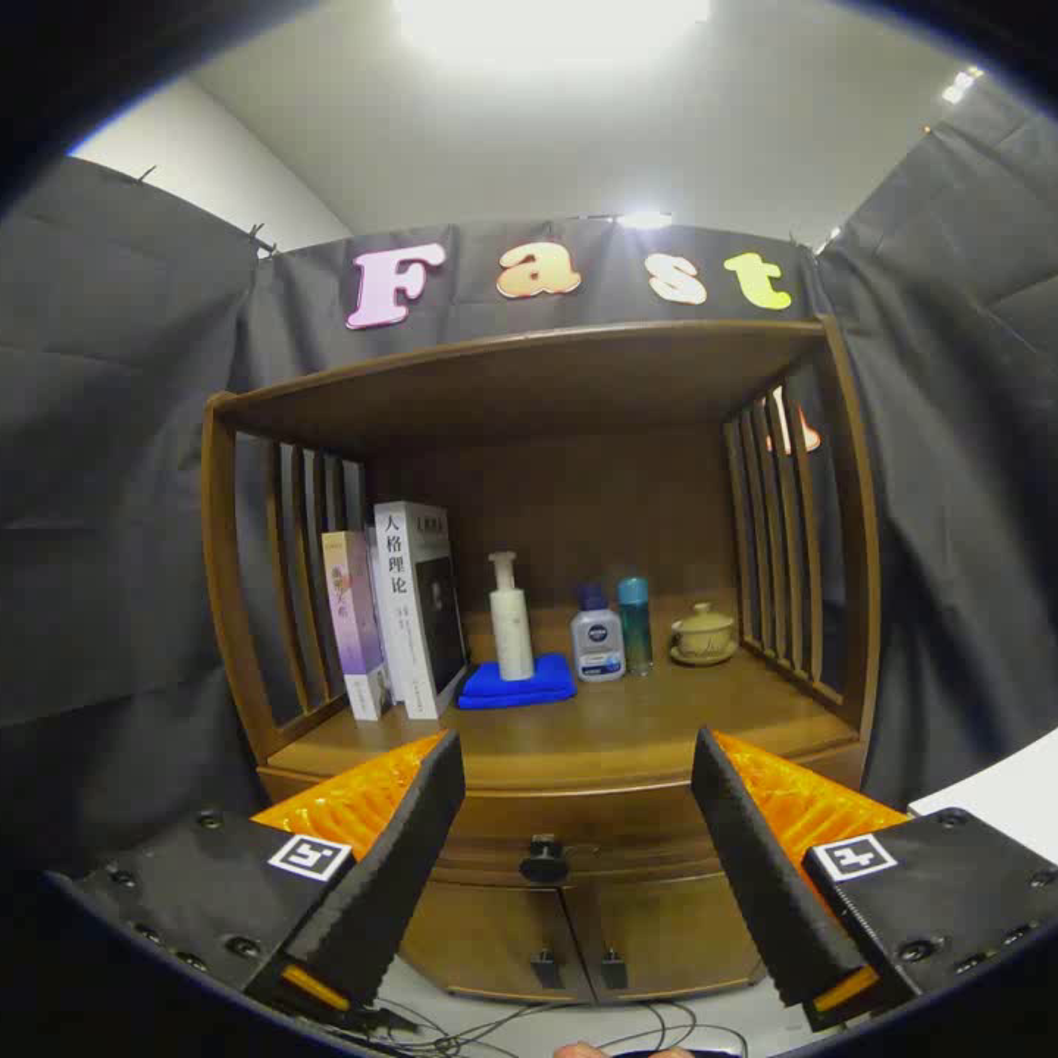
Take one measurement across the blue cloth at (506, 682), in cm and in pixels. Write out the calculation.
Physical span ≈ 12.7 cm
Endpoints: (461, 688), (571, 675)
Span in pixels = sqrt((571 - 461)^2 + (688 - 675)^2) = 111 px
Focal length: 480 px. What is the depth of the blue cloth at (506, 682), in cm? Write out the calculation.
Distance from the camera = focal length * physical span / span in pixels = 480 * 12.7 / 111 = 54.9 cm
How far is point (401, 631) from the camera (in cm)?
47.2
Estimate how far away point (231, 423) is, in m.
0.367
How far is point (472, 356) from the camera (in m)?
0.353
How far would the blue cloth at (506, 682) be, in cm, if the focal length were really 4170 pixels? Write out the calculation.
Distance from the camera = focal length * physical span / span in pixels = 4170 * 12.7 / 111 = 477.1 cm
